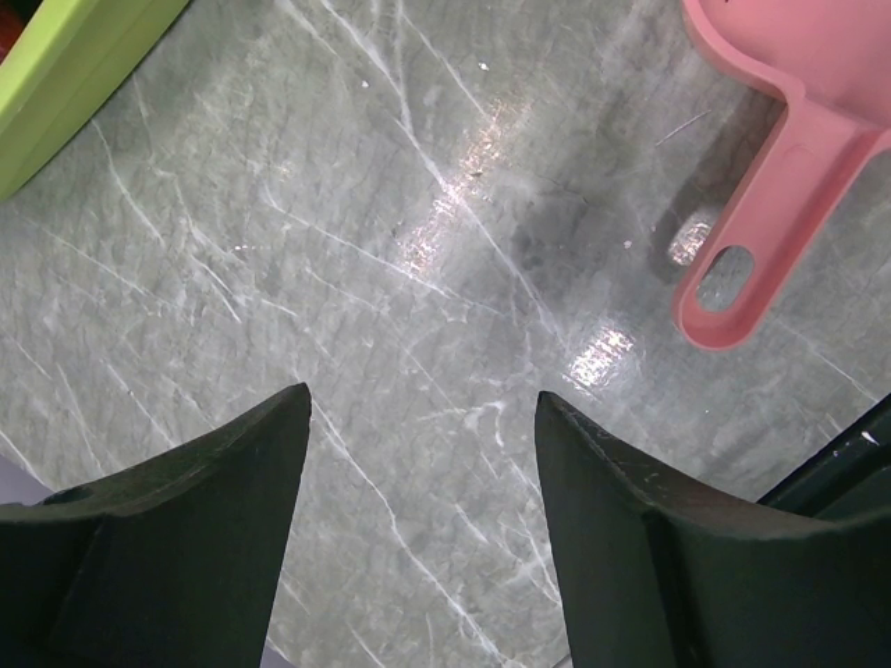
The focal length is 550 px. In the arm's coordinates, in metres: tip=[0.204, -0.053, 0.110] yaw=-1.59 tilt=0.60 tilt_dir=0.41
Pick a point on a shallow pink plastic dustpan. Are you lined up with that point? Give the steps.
Shallow pink plastic dustpan: at (817, 54)
Going straight down, the gripper lands at: (495, 304)
Offset right in the picture: about 0.106 m
Offset up in the picture: about 0.097 m
Picture right, in the arm's axes = (cos(yaw), sin(yaw)) = (cos(-1.59), sin(-1.59)) = (-0.019, -1.000)
Picture up, in the arm's axes = (-sin(yaw), cos(yaw)) = (1.000, -0.019)
Move = offset right * picture right + offset up * picture up = 0.106 * (-0.019, -1.000) + 0.097 * (1.000, -0.019) = (0.095, -0.108) m
Target = tip + move = (0.204, -0.053) + (0.095, -0.108) = (0.299, -0.161) m
Distance to move = sqrt(0.095^2 + (-0.108)^2) = 0.144 m
Lined up (within 0.02 m)? 0.144 >= 0.02, so no
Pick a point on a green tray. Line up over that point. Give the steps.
Green tray: at (78, 48)
Going straight down, the gripper lands at: (495, 304)
Offset right in the picture: about -0.138 m
Offset up in the picture: about 0.097 m
Picture right, in the arm's axes = (cos(yaw), sin(yaw)) = (cos(-1.59), sin(-1.59)) = (-0.019, -1.000)
Picture up, in the arm's axes = (-sin(yaw), cos(yaw)) = (1.000, -0.019)
Move = offset right * picture right + offset up * picture up = -0.138 * (-0.019, -1.000) + 0.097 * (1.000, -0.019) = (0.100, 0.136) m
Target = tip + move = (0.204, -0.053) + (0.100, 0.136) = (0.304, 0.083) m
Distance to move = sqrt(0.100^2 + 0.136^2) = 0.169 m
Lined up before the move (within 0.02 m)? 0.169 >= 0.02, so no
